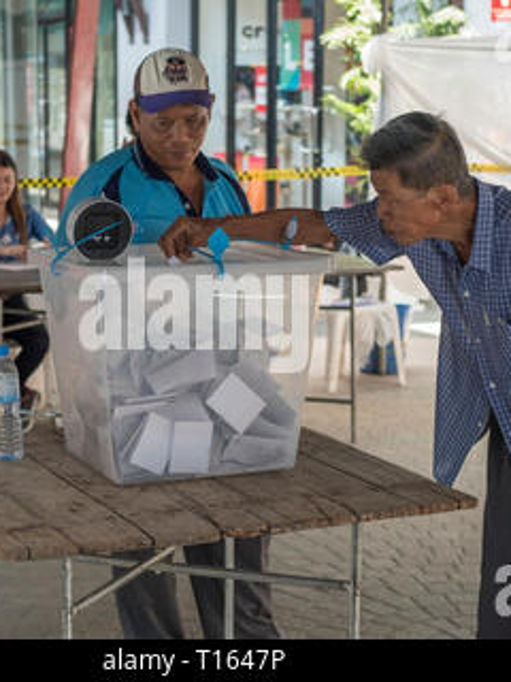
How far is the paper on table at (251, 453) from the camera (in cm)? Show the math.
Edge pixels: (225, 448), (287, 456)
Actual size ≈ 13.0 cm
Size in pixels = √((287 - 225)² + (456 - 448)²) = 63 px
Focal length ≈ 1320 px
Depth = focal length × actual size / size in pixels = 1320 × 13.0 / 63 = 272.4 cm
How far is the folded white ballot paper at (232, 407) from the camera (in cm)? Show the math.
Edge pixels: (218, 385), (255, 420)
Actual size ≈ 10.0 cm
Size in pixels = √((255 - 218)² + (420 - 385)²) = 51 px
Depth = focal length × actual size / size in pixels = 1320 × 10.0 / 51 = 258.8 cm
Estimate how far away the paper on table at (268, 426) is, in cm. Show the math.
Edge pixels: (246, 430), (293, 435)
Actual size ≈ 9.8 cm
Size in pixels = √((293 - 246)² + (435 - 430)²) = 47 px
Depth = focal length × actual size / size in pixels = 1320 × 9.8 / 47 = 275.2 cm
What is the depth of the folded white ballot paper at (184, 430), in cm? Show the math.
Edge pixels: (187, 395), (193, 475)
Actual size ≈ 16.0 cm
Size in pixels = √((193 - 187)² + (475 - 395)²) = 80 px
Depth = focal length × actual size / size in pixels = 1320 × 16.0 / 80 = 264.0 cm
